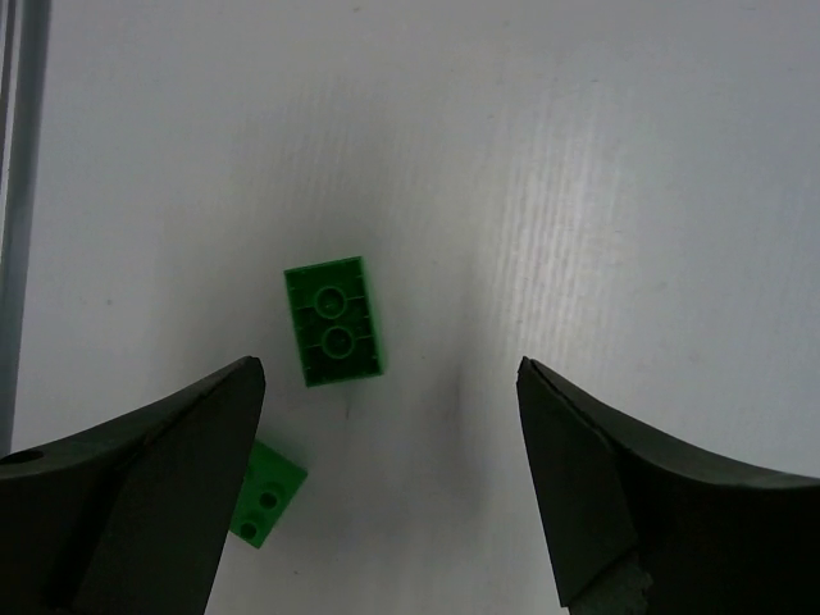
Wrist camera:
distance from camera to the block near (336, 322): 20.0 centimetres
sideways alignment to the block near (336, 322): Left by 2.3 centimetres
